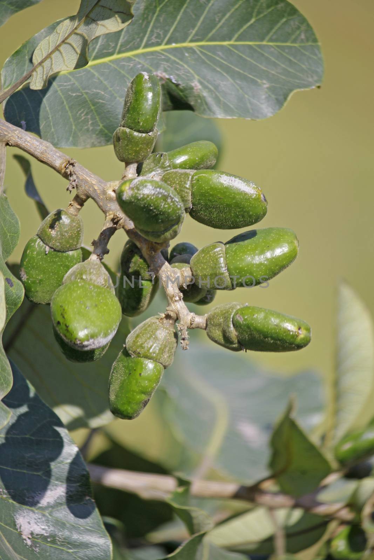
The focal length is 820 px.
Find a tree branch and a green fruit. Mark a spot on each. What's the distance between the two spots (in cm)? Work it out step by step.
Tree branch: at (215, 491), depth ≈ 34.7 cm
Green fruit: at (270, 330), depth ≈ 23.5 cm
Difference across the image ≈ 7.6 cm
Depth difference = 34.7 - 23.5 = 11.2 cm
Distance = √(difference across the image² + depth difference²) = √(7.6² + 11.2²) = 13.5 cm
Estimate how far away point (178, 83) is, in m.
0.298
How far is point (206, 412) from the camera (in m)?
0.460
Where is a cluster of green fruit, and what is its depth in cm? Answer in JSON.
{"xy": [138, 285], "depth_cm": 25.8}
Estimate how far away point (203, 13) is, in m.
0.299
